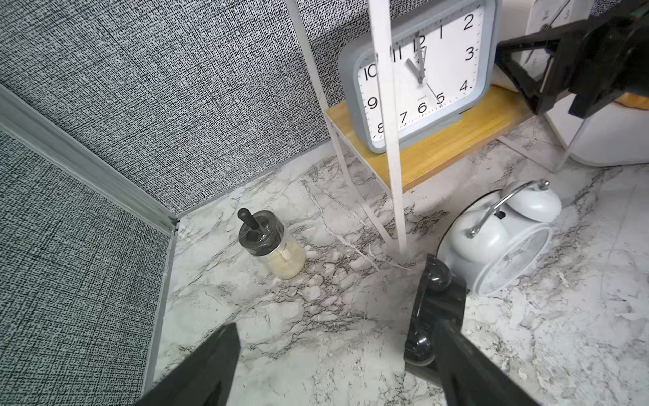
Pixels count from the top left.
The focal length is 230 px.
<question>Estimate the distance from the fingertips to the black clock @ (435, 302). Give it in m. A rough figure will do. Format: JSON</question>
<answer>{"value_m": 0.15}</answer>
